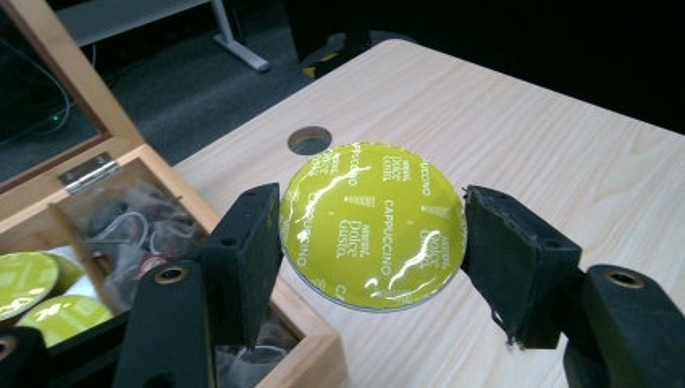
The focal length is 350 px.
measured depth of the spot at pixel <34, 34>:
24 cm
farther item, the spot at pixel <293, 204> vs the spot at pixel <621, 134>:
The spot at pixel <621, 134>
point-to-point distance the coffee capsule @ <372, 223>–the spot at pixel <34, 34>:
29 cm
distant one of the coffee capsule @ <372, 223>, the spot at pixel <399, 62>:
The spot at pixel <399, 62>
the spot at pixel <36, 109> distance from the spot at pixel <134, 149>:
203 cm
farther object (the spot at pixel <36, 109> | the spot at pixel <134, 149>):
The spot at pixel <36, 109>
est. distance the spot at pixel <383, 101> to the spot at pixel <621, 134>:
26 cm
